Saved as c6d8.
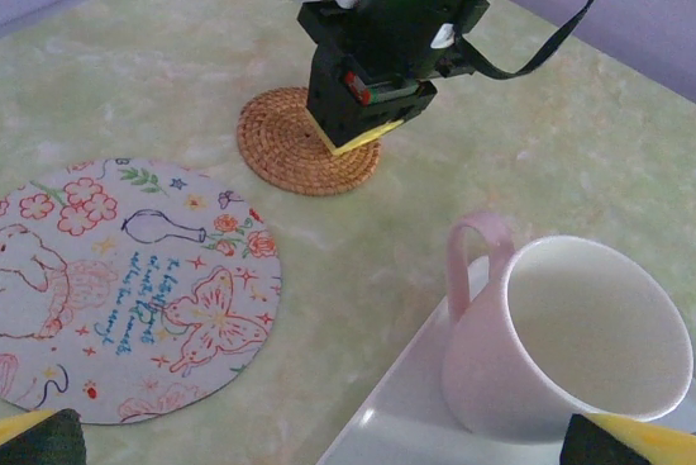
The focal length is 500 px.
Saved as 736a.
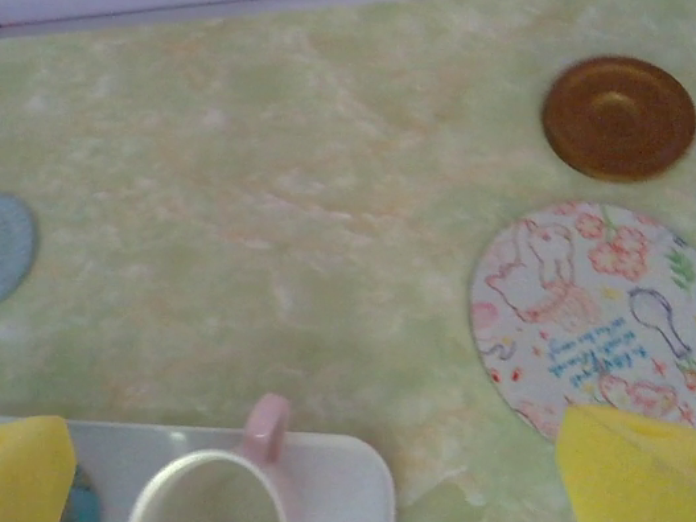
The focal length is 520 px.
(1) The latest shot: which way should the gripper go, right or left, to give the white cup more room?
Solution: right
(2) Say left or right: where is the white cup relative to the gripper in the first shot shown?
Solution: right
